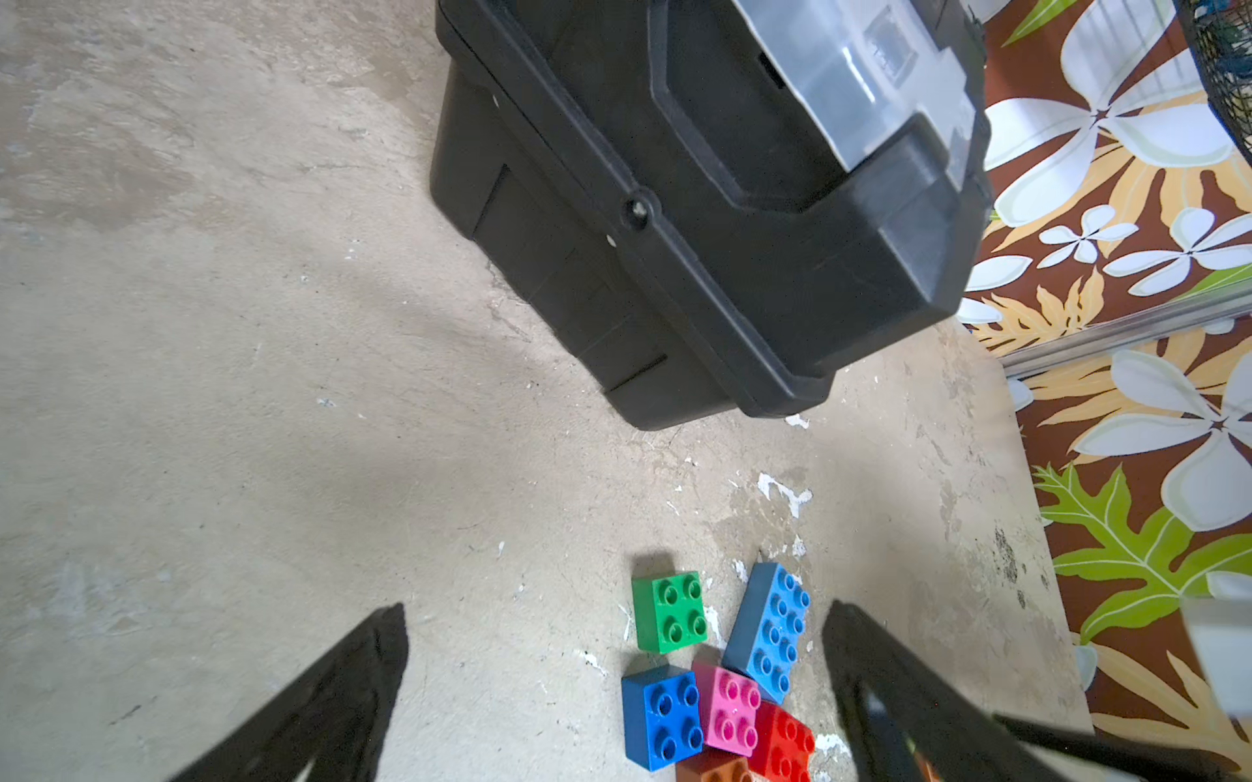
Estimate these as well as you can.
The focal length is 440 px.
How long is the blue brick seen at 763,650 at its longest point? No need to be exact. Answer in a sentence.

I'd put the blue brick seen at 763,650 at 6 centimeters.

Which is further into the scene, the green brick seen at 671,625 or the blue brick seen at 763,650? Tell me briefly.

Probably the blue brick.

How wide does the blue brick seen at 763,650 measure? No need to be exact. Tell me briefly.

4 centimeters

